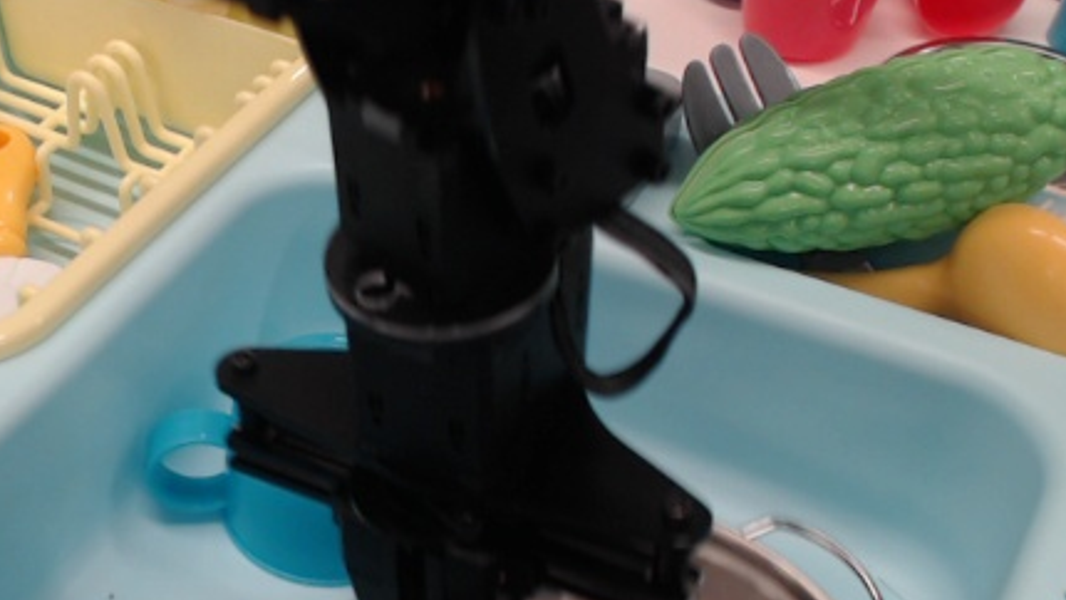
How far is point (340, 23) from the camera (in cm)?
18.4
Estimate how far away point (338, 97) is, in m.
0.236
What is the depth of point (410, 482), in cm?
28.2
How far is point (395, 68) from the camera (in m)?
0.238
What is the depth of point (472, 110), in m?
0.228
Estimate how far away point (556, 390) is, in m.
0.294
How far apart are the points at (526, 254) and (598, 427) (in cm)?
5.0
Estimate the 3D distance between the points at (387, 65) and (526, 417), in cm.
7.6
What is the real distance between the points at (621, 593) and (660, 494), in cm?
2.4
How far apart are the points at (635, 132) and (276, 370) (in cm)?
9.6
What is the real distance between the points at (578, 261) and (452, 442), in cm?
4.2
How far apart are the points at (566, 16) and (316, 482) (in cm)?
12.9
